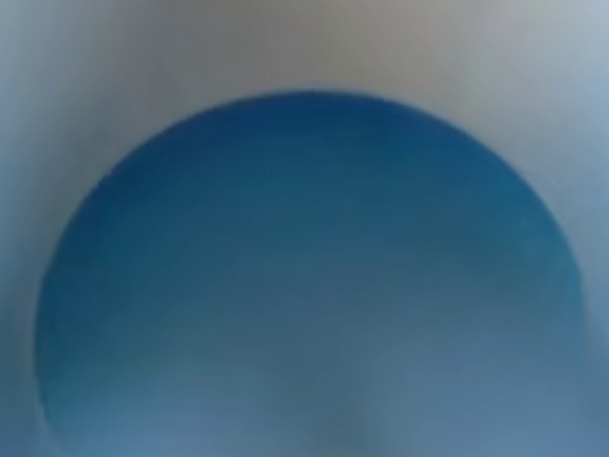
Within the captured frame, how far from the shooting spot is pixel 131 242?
8.0 cm

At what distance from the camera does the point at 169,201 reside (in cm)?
7.9

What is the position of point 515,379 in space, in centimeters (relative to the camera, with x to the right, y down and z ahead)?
(1.7, 1.2, 8.3)

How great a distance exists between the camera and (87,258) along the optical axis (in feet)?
0.263

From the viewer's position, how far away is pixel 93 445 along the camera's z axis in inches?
3.34

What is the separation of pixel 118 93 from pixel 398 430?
0.115 ft

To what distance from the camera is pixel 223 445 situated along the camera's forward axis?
8.5 cm

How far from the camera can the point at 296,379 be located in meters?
0.083

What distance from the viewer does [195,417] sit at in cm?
8.4

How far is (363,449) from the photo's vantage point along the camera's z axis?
0.279ft

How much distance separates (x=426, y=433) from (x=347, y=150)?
0.025 meters

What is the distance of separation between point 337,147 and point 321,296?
0.012 m

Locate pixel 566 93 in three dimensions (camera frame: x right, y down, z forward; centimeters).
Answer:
(1.9, -1.0, 7.7)

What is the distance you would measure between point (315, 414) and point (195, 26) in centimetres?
3.2

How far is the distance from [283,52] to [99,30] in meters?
0.013

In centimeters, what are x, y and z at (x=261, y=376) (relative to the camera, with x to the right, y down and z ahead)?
(-0.3, 1.2, 8.3)

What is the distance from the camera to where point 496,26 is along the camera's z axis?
0.075 metres
